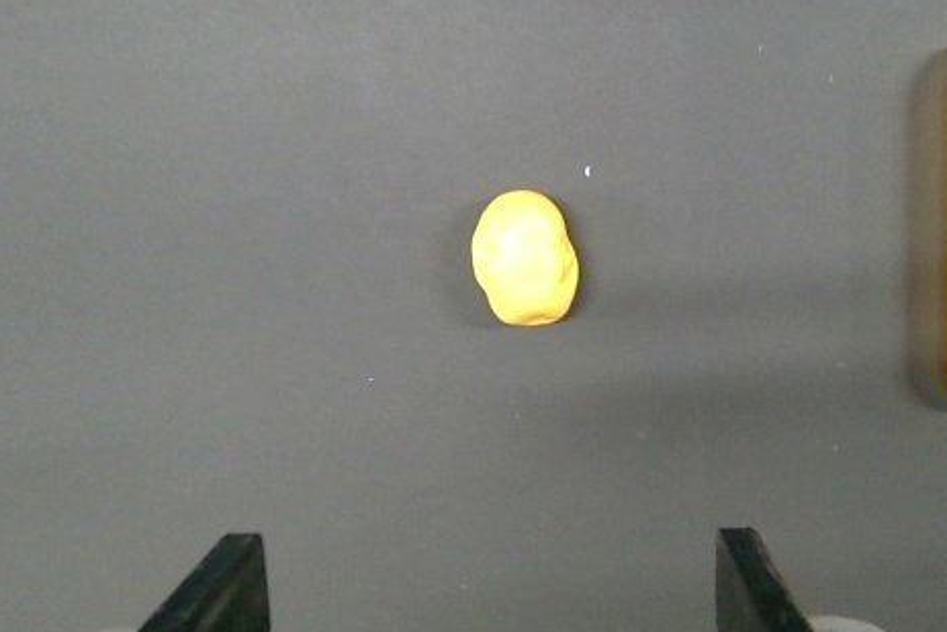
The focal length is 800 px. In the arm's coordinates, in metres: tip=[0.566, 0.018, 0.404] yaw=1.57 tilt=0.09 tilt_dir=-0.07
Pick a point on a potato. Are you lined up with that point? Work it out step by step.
Potato: at (528, 256)
Going straight down, the gripper lands at: (531, 281)
Error right in the picture ≈ -0.001 m
Error up in the picture ≈ 0.017 m
Picture right, in the arm's axes = (cos(yaw), sin(yaw)) = (cos(1.57), sin(1.57)) = (0.001, 1.000)
Picture up, in the arm's axes = (-sin(yaw), cos(yaw)) = (-1.000, 0.001)
Move = error right × picture right + error up × picture up = -0.001 × (0.001, 1.000) + 0.017 × (-1.000, 0.001) = (-0.017, -0.001) m
Target = tip + move = (0.566, 0.018) + (-0.017, -0.001) = (0.549, 0.017) m
Length of the move = √((-0.017)² + (-0.001)²) = 0.017 m
Lined up (within 0.02 m)? 0.017 < 0.02, so yes
